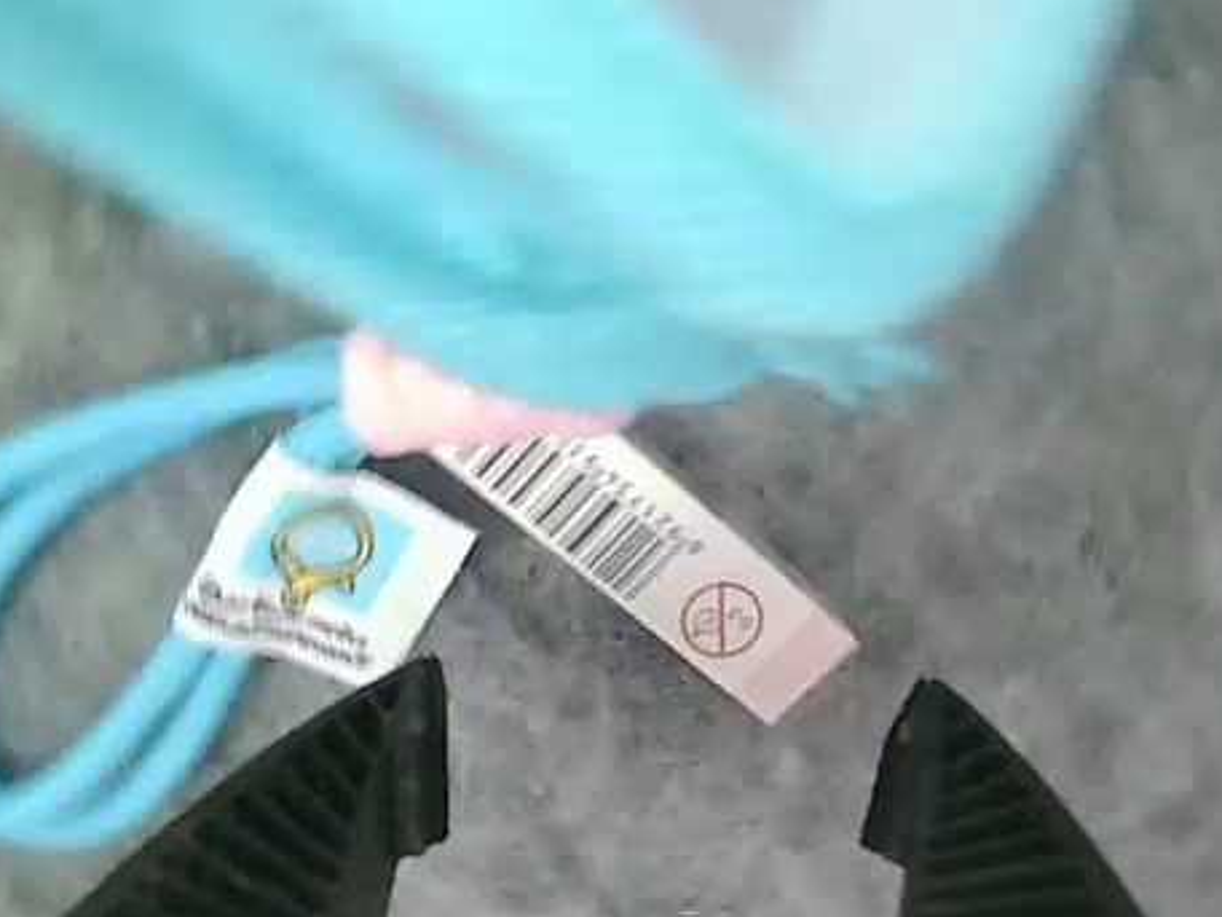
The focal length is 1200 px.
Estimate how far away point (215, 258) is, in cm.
14.5
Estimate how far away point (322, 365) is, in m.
0.144
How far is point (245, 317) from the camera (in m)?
0.147
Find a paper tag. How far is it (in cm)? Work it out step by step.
Pixel: (649, 572)
Edge pixels: (608, 597), (690, 495)
Size in pixels = sqrt((690 - 608)^2 + (597 - 495)^2) = 131 px
Real size: about 1.6 cm
Distance from the camera = focal length * real size / size in pixels = 1200 * 1.6 / 131 = 14.7 cm
